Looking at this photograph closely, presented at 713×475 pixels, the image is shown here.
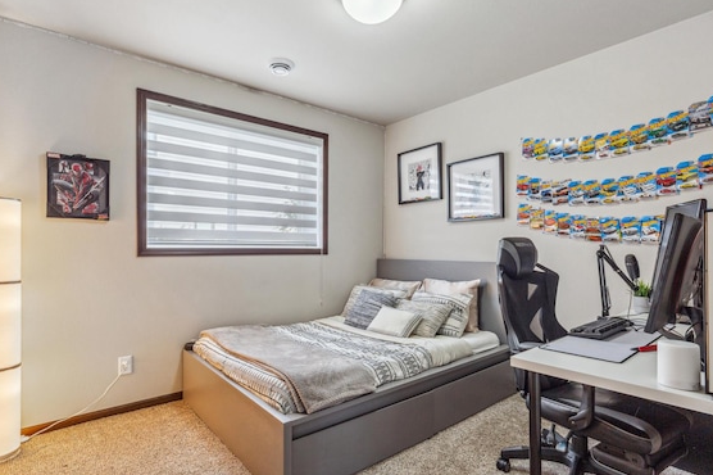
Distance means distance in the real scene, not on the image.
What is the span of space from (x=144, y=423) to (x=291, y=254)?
167cm

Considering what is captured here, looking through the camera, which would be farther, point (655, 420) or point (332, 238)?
point (332, 238)

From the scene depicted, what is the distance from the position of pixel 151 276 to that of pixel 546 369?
2620 millimetres

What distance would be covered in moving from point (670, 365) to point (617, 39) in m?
2.41

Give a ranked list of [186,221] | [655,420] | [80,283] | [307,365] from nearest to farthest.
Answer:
[655,420] → [307,365] → [80,283] → [186,221]

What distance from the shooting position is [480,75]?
312 cm

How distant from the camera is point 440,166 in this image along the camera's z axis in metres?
3.76

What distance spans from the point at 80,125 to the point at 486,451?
3200 millimetres

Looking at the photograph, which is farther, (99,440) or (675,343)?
(99,440)

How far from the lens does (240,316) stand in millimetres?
3256

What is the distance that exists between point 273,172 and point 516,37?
2139mm

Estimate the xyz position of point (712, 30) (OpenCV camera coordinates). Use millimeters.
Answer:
(2064, -1202, 2301)

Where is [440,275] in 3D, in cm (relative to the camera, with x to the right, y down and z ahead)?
(77, 35, 364)

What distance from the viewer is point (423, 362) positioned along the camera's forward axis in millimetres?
2439

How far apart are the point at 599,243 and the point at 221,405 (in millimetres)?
2659

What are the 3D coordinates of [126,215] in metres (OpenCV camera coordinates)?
(-1.61, -0.16, 2.74)

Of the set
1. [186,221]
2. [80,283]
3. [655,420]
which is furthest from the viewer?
[186,221]

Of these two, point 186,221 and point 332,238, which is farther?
point 332,238

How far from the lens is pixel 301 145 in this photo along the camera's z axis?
146 inches

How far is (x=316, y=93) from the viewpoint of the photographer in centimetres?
345

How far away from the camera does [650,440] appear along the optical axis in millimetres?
1398

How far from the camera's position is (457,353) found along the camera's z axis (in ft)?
8.83

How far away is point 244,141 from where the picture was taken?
3.35 meters
